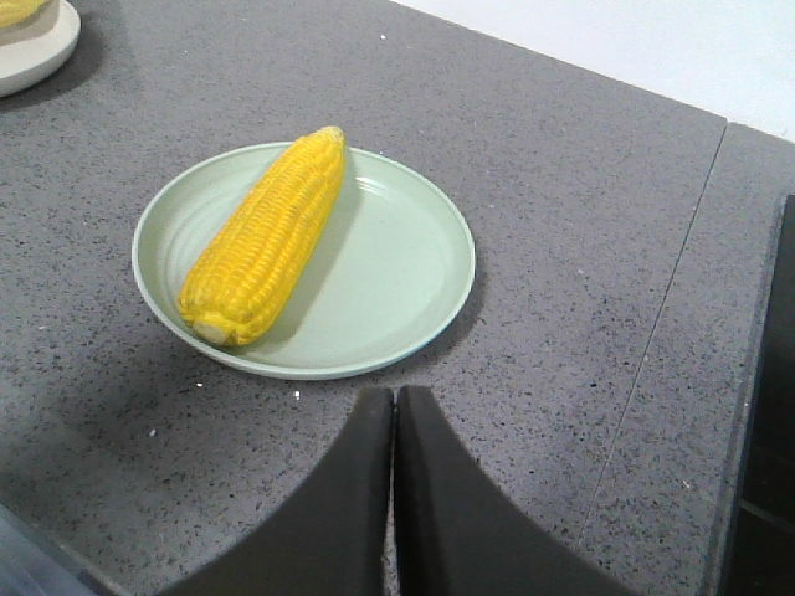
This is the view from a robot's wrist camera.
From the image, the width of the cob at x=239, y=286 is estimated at 5 cm.
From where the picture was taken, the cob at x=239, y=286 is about 30 cm away.
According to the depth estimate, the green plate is 37 cm from the camera.
